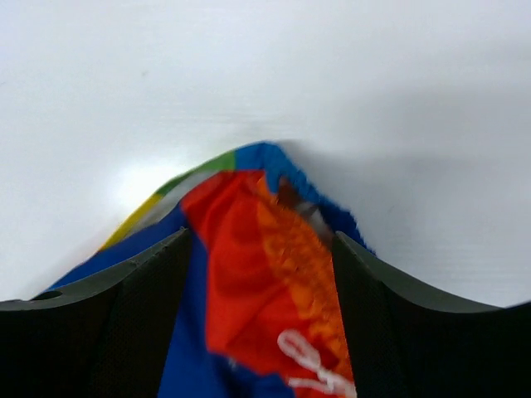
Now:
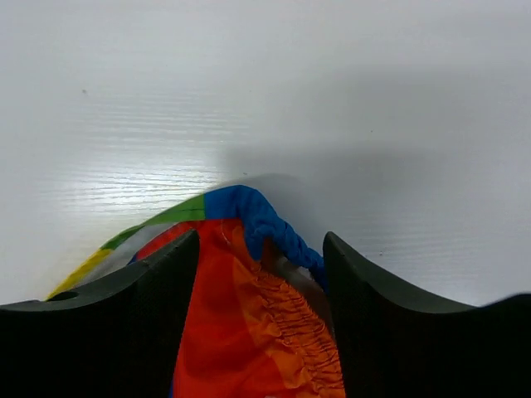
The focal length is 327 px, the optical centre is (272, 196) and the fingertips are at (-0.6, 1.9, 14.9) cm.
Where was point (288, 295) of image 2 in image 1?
[302, 231]
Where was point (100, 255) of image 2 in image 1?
[153, 200]
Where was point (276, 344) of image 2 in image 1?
[292, 276]
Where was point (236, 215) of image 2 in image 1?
[261, 166]
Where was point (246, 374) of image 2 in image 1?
[266, 297]
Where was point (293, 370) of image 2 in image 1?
[306, 303]
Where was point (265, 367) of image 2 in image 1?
[282, 296]
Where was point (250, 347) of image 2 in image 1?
[273, 275]
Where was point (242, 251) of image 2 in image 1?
[265, 196]
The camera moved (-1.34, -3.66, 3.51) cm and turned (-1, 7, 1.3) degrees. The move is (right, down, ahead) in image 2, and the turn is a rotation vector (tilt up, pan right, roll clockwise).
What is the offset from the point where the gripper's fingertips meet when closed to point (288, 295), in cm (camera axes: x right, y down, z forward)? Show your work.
In image 1: (302, 231)
Lens distortion: small
With the camera's turn undone = (302, 231) rotated by (1, -7, -1.3) degrees = (263, 225)
Disparity in y = 225 - 295 = -70 px
Pixels from centre = 225 - 196 = 29 px
Depth = (focal length * move down - pixels from centre * move ahead) / disparity = (327 * (-3.66) - 29 * 3.51) / (-70) = (-1196.82 - 101.79) / (-70) = -1298.61 / (-70) = 18.6 cm
Right of the camera = (x - centre x) * depth / focal length = (288 - 272) * 18.6 / 327 = 0.9 cm
Down from the camera = (y - centre y) * depth / focal length = (295 - 196) * 18.6 / 327 = 5.6 cm
Offset = (right, down, depth) - fingertips = (0.9, 5.6, 18.6) - (-0.6, 1.9, 14.9) = (1.5, 3.7, 3.7) cm
Between the fingers? no
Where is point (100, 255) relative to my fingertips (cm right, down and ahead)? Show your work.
In image 1: (153, 200)
Lens distortion: small
With the camera's turn undone = (153, 200) rotated by (1, -7, -1.3) degrees = (105, 198)
Disparity in y = 198 - 255 = -57 px
Pixels from centre = 198 - 196 = 2 px
Depth = (focal length * move down - pixels from centre * move ahead) / disparity = (327 * (-3.66) - 2 * 3.51) / (-57) = (-1196.82 - 7.02) / (-57) = -1203.84 / (-57) = 21.1 cm
Right of the camera ~ -11.2 cm
Down from the camera ~ 3.9 cm
Offset = (right, down, depth) - fingertips = (-11.2, 3.9, 21.1) - (-0.6, 1.9, 14.9) = (-10.6, 2.0, 6.2) cm
Between the fingers? no
